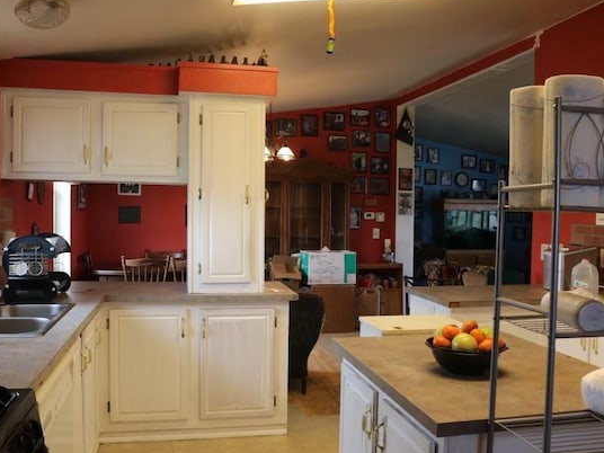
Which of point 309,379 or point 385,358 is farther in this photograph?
point 309,379

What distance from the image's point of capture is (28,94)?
349 centimetres

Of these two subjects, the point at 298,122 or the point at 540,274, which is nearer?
the point at 540,274

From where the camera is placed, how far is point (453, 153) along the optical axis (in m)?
9.15

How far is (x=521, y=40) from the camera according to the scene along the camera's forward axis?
14.6 feet

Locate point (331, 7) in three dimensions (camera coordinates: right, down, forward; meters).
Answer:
(0.14, -1.00, 2.66)

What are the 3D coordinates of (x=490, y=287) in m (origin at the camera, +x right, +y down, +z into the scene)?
(1.38, 0.45, 4.20)

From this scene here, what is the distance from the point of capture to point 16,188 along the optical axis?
3.74 m

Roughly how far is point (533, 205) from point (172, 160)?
2.67 metres

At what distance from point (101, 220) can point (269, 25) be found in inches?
181

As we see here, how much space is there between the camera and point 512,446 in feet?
5.13

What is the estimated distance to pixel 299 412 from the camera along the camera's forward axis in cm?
401

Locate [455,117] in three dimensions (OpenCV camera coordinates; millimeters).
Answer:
(1968, -1391, 7380)

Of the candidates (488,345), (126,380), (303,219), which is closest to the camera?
(488,345)

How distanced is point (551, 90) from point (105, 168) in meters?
2.89

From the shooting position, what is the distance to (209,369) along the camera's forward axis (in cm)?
351

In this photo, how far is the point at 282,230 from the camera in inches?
280

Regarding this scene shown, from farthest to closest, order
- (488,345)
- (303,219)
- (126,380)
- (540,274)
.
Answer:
(303,219)
(540,274)
(126,380)
(488,345)

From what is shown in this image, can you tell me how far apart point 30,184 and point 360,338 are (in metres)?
2.74

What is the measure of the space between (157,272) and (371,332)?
3.99 meters

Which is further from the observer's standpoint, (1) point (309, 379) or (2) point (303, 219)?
(2) point (303, 219)

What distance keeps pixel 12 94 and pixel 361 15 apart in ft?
6.96

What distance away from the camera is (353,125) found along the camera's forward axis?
7.42 metres
